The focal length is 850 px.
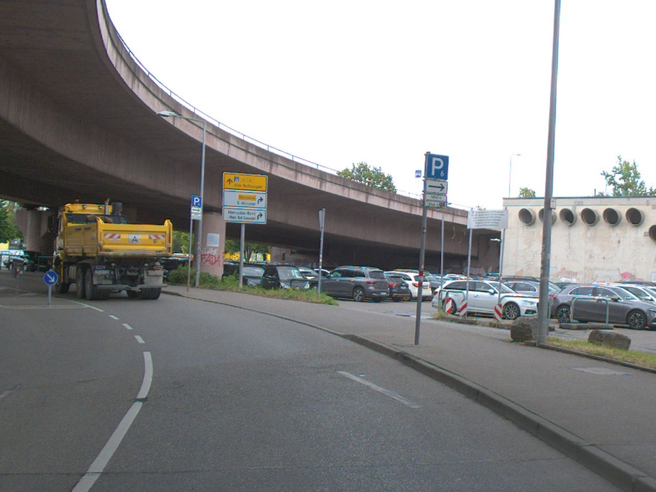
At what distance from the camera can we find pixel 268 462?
681cm

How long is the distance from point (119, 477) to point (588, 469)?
351cm

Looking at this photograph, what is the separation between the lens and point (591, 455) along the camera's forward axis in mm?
6524

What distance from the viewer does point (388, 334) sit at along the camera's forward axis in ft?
58.1

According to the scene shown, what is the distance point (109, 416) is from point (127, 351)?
6.55 metres

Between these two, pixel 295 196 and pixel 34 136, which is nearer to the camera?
pixel 34 136

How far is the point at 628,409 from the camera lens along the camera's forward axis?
8330 mm

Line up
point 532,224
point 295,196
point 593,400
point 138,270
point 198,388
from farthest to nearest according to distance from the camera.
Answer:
1. point 295,196
2. point 532,224
3. point 138,270
4. point 198,388
5. point 593,400

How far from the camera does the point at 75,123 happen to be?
40924 millimetres

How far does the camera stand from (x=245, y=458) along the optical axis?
6.91 metres

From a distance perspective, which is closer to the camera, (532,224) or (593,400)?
(593,400)

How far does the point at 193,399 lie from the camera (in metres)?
9.94

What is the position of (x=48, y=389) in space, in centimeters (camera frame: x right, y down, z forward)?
(-349, 172, 1083)

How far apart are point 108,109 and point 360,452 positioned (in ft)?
113

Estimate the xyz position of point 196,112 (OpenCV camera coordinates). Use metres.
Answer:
(-6.86, -6.64, 45.25)

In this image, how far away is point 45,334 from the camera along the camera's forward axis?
18.2 meters

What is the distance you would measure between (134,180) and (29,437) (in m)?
40.5

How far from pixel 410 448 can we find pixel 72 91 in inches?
1269

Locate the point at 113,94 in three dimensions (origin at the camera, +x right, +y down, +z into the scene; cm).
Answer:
(-904, -609, 3673)

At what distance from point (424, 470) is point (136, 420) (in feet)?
11.3

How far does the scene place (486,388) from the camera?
9.85 meters

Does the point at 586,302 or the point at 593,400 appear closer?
the point at 593,400

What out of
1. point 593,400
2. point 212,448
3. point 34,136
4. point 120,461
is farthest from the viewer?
point 34,136
